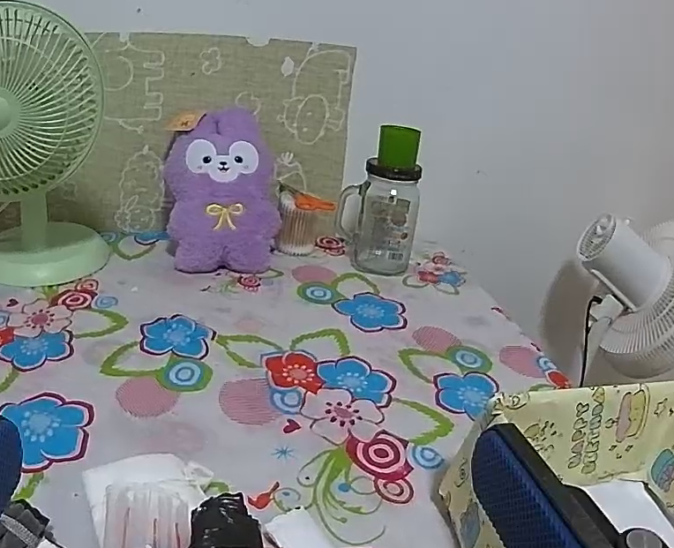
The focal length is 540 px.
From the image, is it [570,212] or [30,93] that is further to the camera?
[570,212]

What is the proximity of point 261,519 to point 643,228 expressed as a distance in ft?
3.213

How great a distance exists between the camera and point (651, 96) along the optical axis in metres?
0.865

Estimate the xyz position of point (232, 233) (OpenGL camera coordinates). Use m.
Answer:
(-0.124, 0.048, -0.637)

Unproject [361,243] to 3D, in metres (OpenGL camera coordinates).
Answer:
(0.032, 0.040, -0.703)

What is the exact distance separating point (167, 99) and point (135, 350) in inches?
14.89

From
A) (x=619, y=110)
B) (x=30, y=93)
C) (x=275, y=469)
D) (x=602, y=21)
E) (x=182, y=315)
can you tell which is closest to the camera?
(x=275, y=469)

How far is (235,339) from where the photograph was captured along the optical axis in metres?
0.520

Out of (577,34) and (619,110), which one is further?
(619,110)

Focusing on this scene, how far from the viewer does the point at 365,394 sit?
467 millimetres

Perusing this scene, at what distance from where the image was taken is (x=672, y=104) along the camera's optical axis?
2.899 ft

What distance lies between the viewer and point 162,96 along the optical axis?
68.1 centimetres

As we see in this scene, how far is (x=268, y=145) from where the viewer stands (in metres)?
0.749

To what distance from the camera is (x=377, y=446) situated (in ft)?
1.332

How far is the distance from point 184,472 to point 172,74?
0.547 metres

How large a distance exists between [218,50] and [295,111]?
0.451 ft

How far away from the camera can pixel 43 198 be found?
58.3cm

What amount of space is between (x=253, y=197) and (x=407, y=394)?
1.041 feet

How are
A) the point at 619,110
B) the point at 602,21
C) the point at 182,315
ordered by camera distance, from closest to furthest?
the point at 182,315 → the point at 602,21 → the point at 619,110

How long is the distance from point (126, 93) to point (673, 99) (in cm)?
98.3

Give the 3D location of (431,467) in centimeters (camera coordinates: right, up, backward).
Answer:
(7.5, -14.5, -39.0)

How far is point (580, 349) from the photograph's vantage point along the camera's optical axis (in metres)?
1.040

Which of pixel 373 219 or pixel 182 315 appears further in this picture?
pixel 373 219
